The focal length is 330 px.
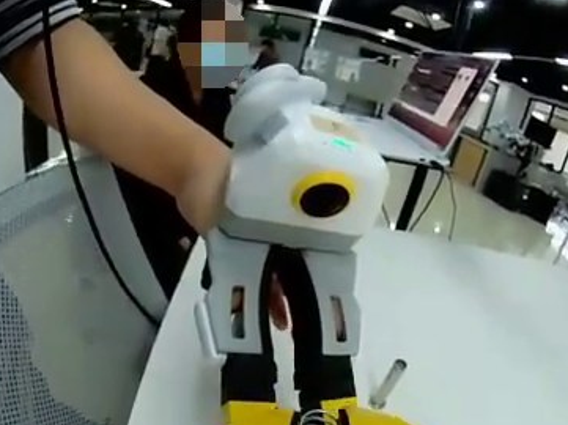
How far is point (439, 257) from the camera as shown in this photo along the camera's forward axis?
56.3 centimetres

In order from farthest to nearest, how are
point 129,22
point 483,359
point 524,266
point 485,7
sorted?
1. point 129,22
2. point 485,7
3. point 524,266
4. point 483,359

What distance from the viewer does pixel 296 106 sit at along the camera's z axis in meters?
0.146

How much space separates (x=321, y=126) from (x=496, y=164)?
201.50 inches

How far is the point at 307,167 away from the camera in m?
0.134

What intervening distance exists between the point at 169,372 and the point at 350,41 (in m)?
5.905

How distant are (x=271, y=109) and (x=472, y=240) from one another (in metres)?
3.193

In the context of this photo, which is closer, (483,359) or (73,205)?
(73,205)

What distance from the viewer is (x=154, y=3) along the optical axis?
175.10 inches

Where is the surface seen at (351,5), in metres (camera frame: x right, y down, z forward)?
(1.037, -3.549, 4.779)

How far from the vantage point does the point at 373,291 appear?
42.6cm

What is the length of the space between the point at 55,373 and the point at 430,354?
372mm

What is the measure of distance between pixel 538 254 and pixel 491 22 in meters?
3.606

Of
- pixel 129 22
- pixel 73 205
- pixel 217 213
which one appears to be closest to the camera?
pixel 217 213

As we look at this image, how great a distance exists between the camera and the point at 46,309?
0.638 ft

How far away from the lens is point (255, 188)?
14.3 cm

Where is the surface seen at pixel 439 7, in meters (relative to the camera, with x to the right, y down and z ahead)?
(2.296, -3.347, 4.101)

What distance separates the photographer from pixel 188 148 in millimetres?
215

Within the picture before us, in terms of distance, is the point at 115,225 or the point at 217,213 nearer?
the point at 217,213

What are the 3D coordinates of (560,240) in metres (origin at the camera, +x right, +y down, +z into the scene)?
(3.972, 0.217, 3.596)

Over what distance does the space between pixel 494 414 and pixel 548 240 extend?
4649mm

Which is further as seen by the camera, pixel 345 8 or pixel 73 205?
pixel 345 8

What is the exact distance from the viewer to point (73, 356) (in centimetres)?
20.5
